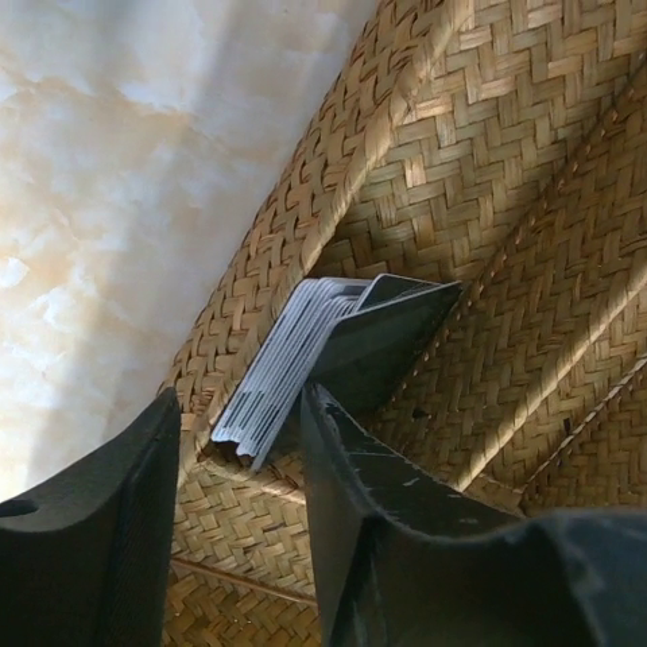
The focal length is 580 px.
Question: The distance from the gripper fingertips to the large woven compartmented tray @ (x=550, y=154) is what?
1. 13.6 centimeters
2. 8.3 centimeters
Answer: 1

